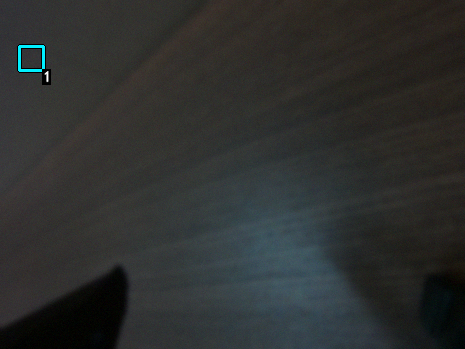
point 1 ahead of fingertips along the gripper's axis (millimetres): 168
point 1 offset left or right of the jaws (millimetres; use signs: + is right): -182
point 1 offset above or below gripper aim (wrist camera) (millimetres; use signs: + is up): 53
